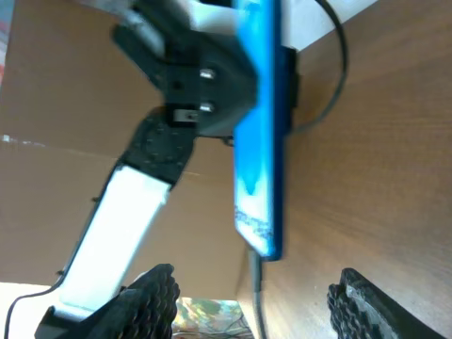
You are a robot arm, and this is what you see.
Measured from the fingertips, the phone located at <258, 133> is 7 centimetres away.
